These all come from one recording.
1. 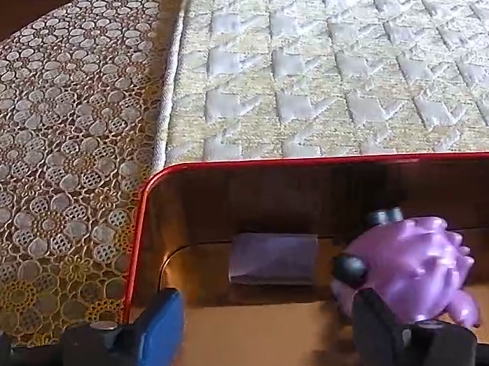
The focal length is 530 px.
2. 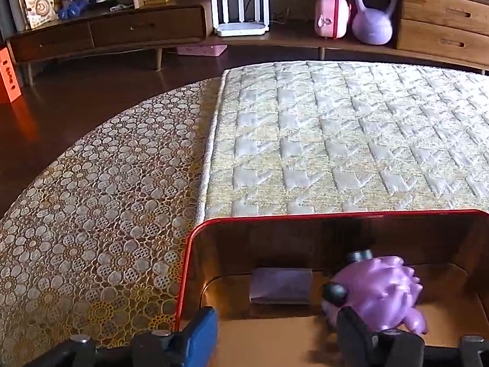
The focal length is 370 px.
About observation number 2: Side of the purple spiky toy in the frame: right.
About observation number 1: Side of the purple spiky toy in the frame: right.
